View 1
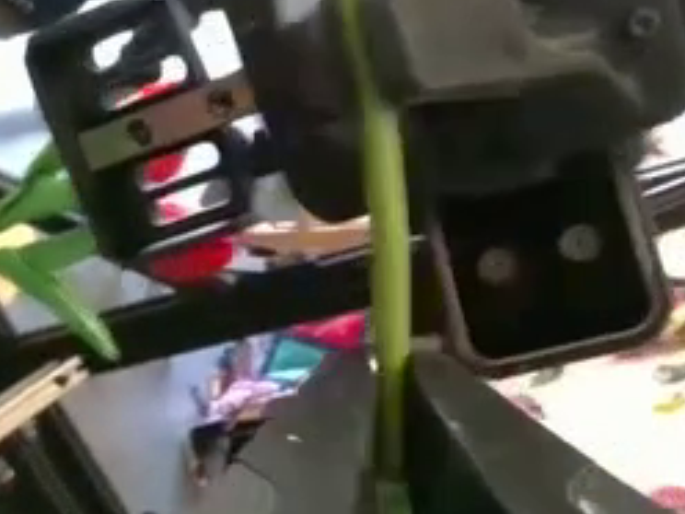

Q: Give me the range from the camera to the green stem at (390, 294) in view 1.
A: 4.1 in
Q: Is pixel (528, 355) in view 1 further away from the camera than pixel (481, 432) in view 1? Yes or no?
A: Yes
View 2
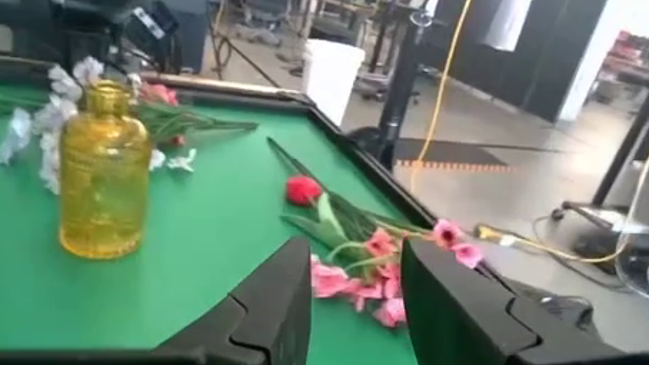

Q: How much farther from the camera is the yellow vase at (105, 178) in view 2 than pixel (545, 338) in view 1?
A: 4.7 in
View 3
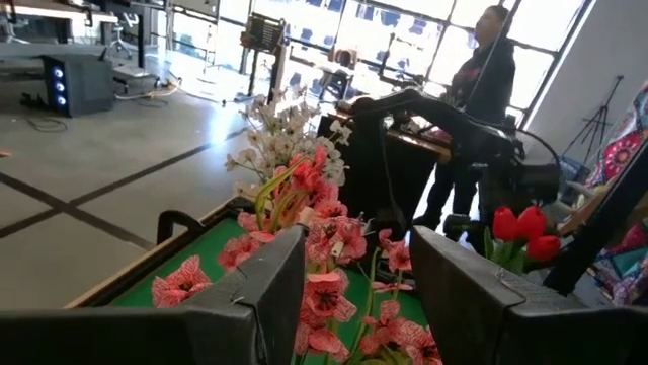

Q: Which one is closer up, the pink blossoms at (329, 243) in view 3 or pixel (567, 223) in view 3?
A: The pink blossoms at (329, 243) in view 3
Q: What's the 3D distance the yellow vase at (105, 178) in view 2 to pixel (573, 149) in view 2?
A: 200.7 in
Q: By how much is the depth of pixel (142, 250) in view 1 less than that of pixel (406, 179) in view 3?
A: 67.9 in
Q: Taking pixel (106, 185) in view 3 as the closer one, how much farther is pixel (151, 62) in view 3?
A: 97.7 in
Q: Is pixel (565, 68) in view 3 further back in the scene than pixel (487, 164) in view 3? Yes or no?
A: Yes
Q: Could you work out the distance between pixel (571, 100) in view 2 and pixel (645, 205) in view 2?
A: 103.7 in
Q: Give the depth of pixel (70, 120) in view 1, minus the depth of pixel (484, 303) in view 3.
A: 5.3 in
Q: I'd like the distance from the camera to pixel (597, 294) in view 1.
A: 7.7 in
